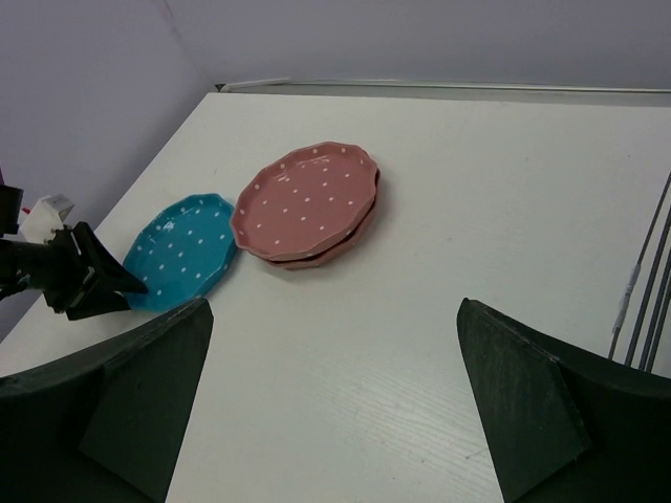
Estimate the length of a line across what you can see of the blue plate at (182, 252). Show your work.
Physical size ≈ 19.5 cm
Opposite edges: (130, 305), (230, 205)
Size in the image = √((230 - 130)² + (305 - 205)²) = 141 px
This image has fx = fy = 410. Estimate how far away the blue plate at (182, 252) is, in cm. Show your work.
Depth = focal length · physical size / size in the image = 410 · 19.5 / 141 = 56.7 cm
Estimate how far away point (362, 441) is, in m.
0.361
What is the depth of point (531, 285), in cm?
37.8
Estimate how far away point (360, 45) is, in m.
0.623
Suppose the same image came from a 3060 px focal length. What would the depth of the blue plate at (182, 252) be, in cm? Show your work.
Depth = focal length · physical size / size in the image = 3060 · 19.5 / 141 = 423.2 cm
